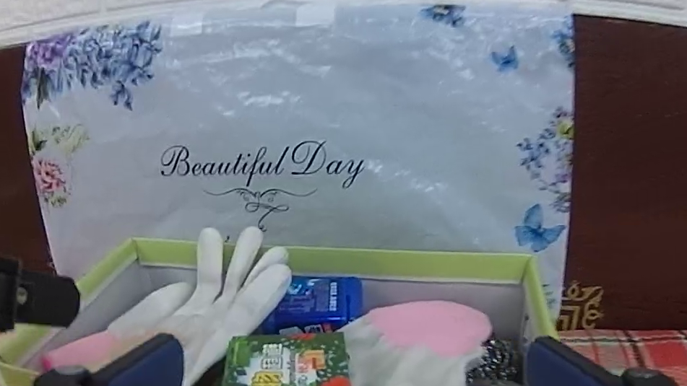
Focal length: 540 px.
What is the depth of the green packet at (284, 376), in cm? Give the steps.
Real size ≈ 6.2 cm
Endpoints: (221, 376), (349, 376)
Size in the image = 349 - 221 = 128 px
Depth = focal length × real size / size in the image = 540 × 6.2 / 128 = 26.2 cm
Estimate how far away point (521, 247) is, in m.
0.39
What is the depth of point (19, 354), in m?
0.24
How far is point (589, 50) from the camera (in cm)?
34.4
